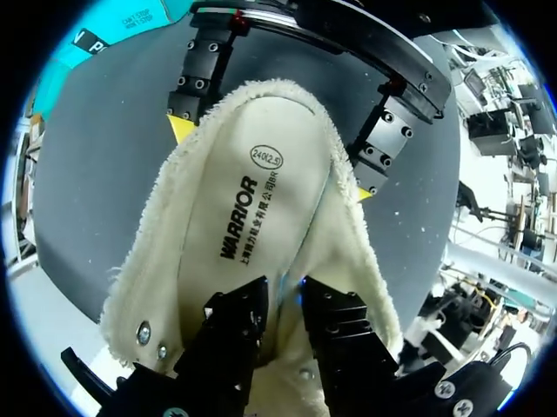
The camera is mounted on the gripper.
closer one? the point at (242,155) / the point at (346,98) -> the point at (242,155)
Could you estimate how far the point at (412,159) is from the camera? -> 12.9 cm
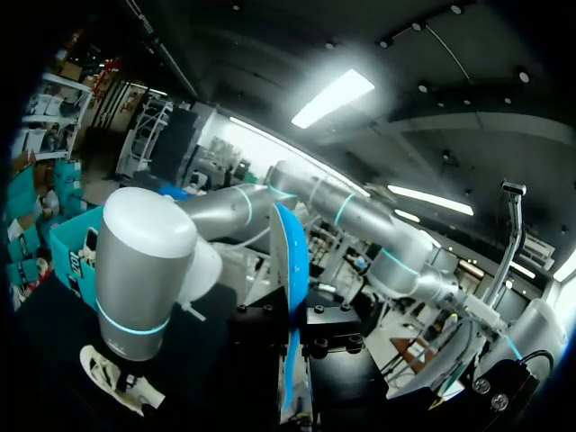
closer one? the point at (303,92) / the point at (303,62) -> the point at (303,62)
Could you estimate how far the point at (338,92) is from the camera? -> 163.5 cm
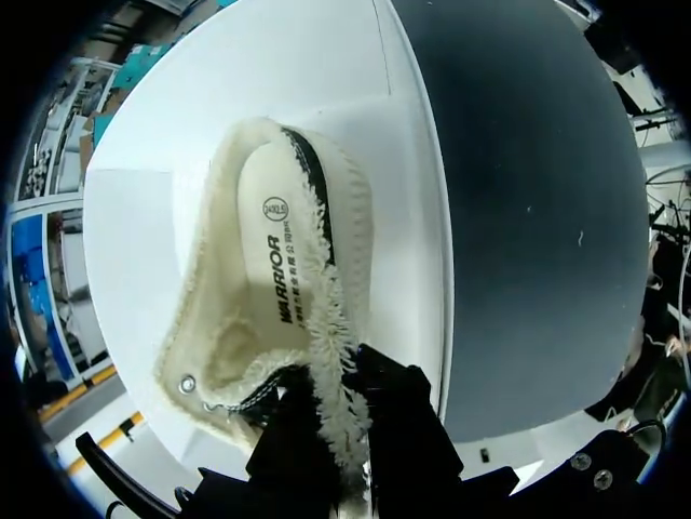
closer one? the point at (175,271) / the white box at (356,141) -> the white box at (356,141)
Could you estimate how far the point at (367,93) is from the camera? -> 15.8 cm
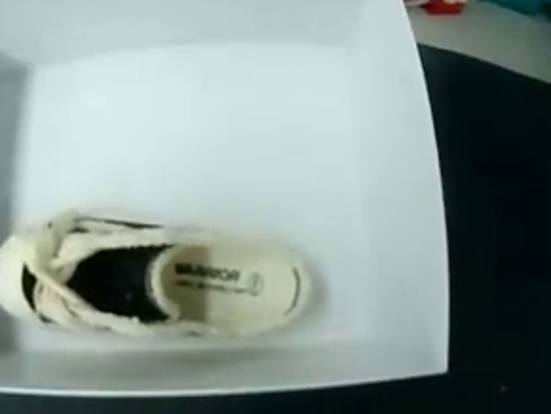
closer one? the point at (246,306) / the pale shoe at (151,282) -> the pale shoe at (151,282)
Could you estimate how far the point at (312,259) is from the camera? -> 34.6 cm
